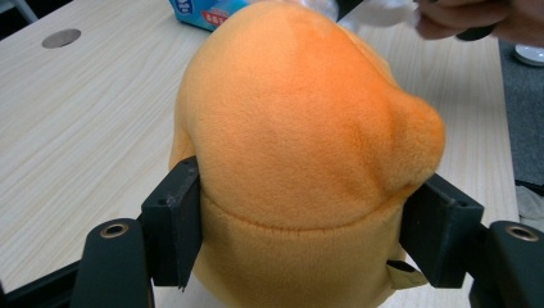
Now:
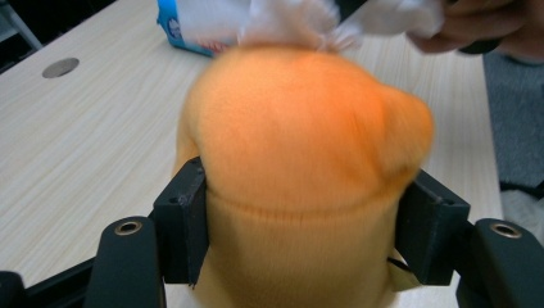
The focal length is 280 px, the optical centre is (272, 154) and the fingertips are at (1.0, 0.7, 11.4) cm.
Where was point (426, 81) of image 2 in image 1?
[441, 66]
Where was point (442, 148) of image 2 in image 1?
[456, 134]
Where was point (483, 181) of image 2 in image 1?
[498, 171]
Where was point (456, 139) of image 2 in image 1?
[470, 126]
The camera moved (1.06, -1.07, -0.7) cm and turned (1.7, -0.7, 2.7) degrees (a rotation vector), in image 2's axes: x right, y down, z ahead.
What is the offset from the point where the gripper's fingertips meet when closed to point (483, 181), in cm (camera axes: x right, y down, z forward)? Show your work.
Match in image 1: (498, 171)
Lens distortion: small
With the camera's turn undone = (498, 171) rotated by (-1.7, 0.7, -2.7) degrees = (505, 169)
Shift in x = 505 - 483 = 22 px
Pixels from centre = 505 - 272 = 233 px
Depth = (focal length * move right - pixels from centre * move ahead) / shift = (280 * 1.06 - 233 * (-0.7)) / 22 = (296.8 - (-163.1)) / 22 = 459.9 / 22 = 20.9 cm
Right of the camera: about 16.0 cm
Down from the camera: about 2.1 cm
Offset = (right, down, depth) - fingertips = (16.0, 2.1, 20.9) - (1.0, 0.7, 11.4) = (15.0, 1.4, 9.5) cm
Between the fingers? no
